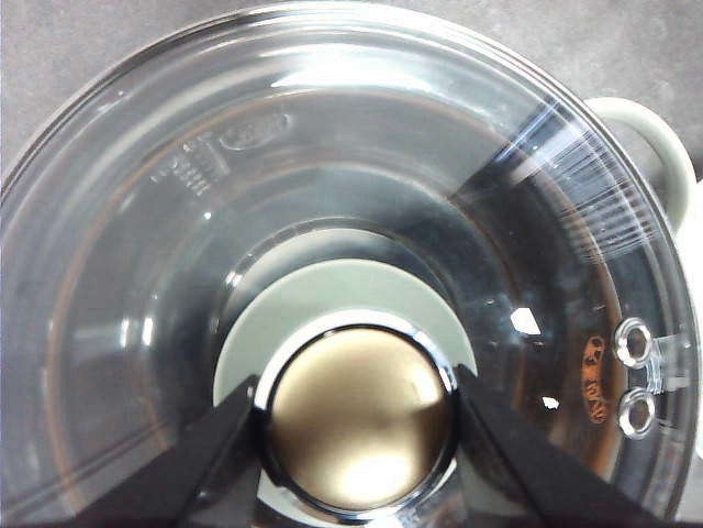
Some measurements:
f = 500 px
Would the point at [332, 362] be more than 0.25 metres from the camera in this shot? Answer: no
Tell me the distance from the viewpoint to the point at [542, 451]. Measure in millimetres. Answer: Around 81 millimetres.
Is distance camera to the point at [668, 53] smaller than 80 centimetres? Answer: yes
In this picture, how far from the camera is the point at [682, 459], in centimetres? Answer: About 16.8 centimetres.
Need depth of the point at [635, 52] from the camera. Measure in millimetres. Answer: It's roughly 336 millimetres from the lens.
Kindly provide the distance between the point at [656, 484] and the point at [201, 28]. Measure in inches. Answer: Looks like 8.4 inches.
